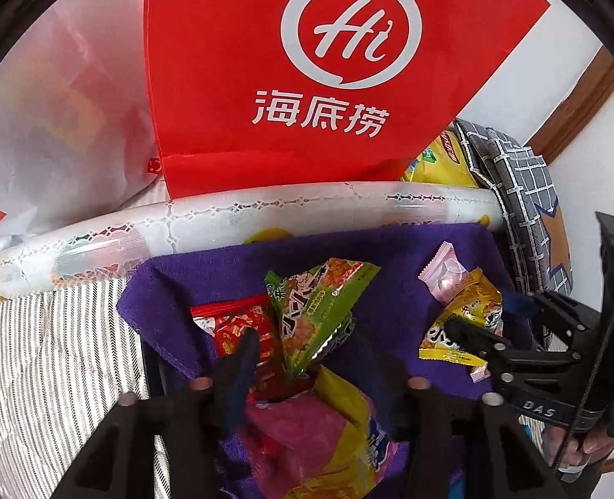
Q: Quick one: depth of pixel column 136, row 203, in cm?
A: 18.6 centimeters
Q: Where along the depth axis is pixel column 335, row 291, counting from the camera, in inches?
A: 4.8 inches
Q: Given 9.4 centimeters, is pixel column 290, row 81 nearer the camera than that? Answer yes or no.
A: no
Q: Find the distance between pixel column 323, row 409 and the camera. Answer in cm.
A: 9.5 centimeters
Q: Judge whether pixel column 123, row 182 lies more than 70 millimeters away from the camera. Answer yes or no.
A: yes
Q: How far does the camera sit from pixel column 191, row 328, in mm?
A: 137 millimeters
